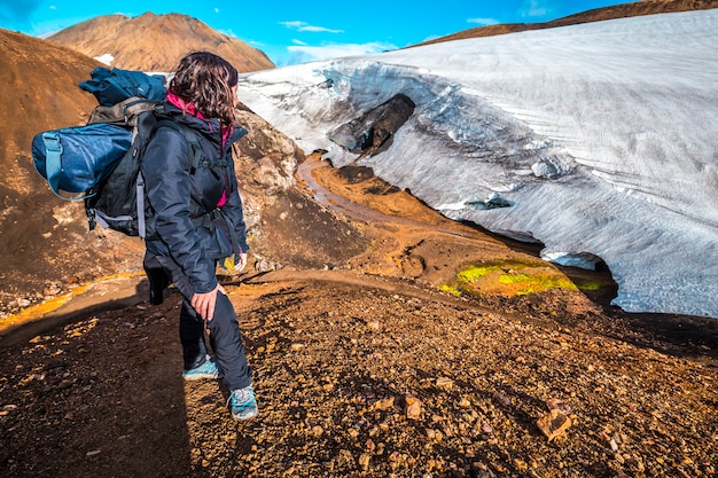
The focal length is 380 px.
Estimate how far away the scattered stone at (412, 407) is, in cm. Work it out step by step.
Edge pixels: (413, 396), (413, 419)
Real size ≈ 17.2 cm
Size in pixels = 419 − 396 = 23 px
Depth = focal length × real size / size in pixels = 380 × 17.2 / 23 = 284.2 cm
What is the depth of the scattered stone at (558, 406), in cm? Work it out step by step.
Edge pixels: (545, 403), (571, 409)
Real size ≈ 21.6 cm
Size in pixels = √((571 − 545)² + (409 − 403)²) = 27 px
Depth = focal length × real size / size in pixels = 380 × 21.6 / 27 = 304.0 cm
